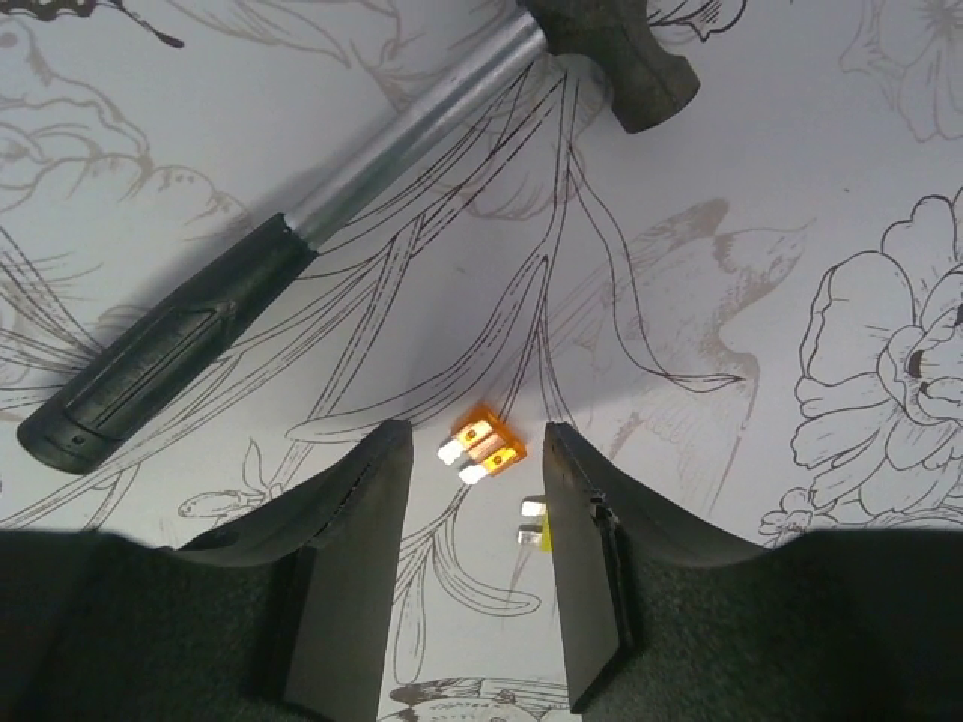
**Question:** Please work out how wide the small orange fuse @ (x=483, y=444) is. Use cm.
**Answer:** 1.9

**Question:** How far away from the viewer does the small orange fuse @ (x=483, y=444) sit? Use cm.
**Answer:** 15.7

